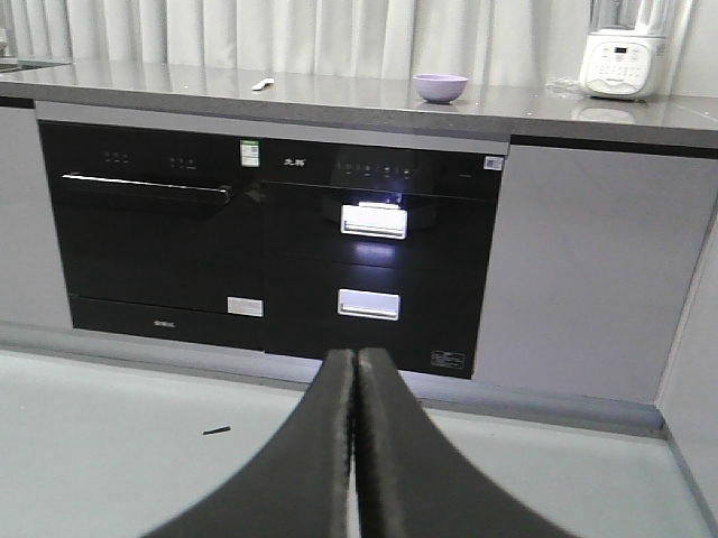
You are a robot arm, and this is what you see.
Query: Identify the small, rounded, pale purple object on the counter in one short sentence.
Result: It is a bowl.
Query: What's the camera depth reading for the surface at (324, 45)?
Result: ~1.83 meters
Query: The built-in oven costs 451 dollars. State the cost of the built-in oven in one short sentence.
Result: The built-in oven costs 451 dollars.
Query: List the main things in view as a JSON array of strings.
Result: ["countertop", "bowl", "white appliance", "black built-in appliances", "grey cabinet panels", "floor", "dark gripper"]
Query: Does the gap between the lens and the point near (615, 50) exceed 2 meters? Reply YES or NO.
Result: NO
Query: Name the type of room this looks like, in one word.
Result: Kitchen
